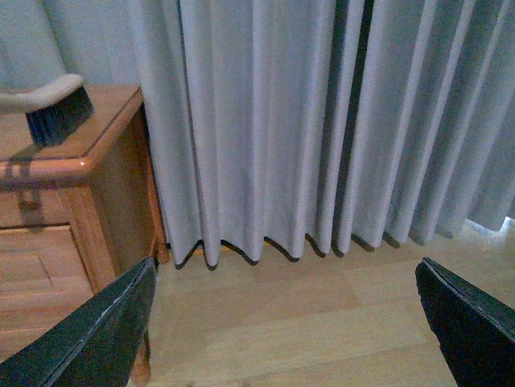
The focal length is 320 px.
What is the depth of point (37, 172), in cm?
38.7
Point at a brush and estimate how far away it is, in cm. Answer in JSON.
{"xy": [58, 106], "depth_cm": 45.8}
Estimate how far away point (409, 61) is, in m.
0.71
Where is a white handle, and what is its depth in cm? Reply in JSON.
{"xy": [59, 85], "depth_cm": 45.8}
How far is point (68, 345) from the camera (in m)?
0.07
